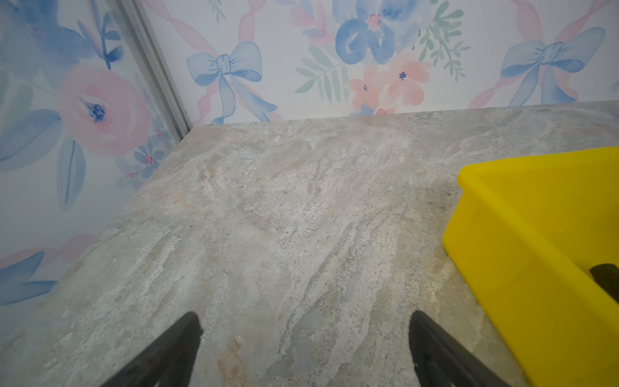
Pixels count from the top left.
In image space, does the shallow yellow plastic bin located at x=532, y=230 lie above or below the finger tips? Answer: above
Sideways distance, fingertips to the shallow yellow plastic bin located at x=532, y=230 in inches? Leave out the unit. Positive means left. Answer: -5.2
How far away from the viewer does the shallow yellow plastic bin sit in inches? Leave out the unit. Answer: 4.9
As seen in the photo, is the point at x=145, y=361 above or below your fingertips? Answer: below
